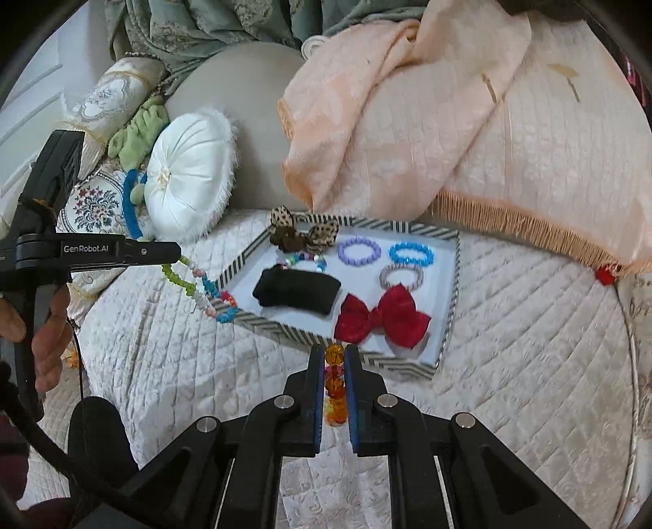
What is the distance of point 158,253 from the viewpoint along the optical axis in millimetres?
170

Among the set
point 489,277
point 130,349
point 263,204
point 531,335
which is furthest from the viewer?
point 263,204

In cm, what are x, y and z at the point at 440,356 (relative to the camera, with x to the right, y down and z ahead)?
(10.4, 6.3, 21.1)

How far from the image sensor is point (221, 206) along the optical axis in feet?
1.717

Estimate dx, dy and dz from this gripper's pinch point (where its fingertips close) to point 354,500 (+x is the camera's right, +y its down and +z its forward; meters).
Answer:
(0.022, 0.149, 0.032)

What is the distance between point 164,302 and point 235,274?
0.178m

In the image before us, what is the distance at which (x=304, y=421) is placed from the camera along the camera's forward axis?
0.237ft

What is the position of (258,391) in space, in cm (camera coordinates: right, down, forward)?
(-7.9, 11.8, 26.3)

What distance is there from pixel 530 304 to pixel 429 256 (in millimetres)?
169

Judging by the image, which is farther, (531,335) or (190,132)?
(190,132)

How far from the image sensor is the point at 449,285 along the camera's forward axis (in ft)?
1.025

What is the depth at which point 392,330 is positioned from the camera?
0.263 m

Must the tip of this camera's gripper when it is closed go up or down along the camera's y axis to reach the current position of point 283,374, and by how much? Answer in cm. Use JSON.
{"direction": "down", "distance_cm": 6.3}

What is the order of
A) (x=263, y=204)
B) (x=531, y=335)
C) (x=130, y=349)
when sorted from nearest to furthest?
(x=531, y=335), (x=130, y=349), (x=263, y=204)

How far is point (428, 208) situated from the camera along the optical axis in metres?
0.390

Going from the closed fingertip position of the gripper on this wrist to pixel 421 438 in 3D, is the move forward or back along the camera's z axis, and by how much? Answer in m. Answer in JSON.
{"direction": "back", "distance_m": 0.072}

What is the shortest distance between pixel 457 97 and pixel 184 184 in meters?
0.593

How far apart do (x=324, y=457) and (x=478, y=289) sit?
0.279m

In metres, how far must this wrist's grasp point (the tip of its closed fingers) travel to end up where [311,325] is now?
0.186

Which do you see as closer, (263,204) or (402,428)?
(402,428)

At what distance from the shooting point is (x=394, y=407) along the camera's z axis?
2.85 inches

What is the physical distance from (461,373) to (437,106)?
378 mm

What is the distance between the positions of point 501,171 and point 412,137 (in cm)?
14.9

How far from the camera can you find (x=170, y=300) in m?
0.425

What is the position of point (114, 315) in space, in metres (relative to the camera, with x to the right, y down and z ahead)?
(-0.505, 0.064, 0.435)

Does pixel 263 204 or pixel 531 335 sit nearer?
pixel 531 335

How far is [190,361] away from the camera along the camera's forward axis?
30.7 centimetres
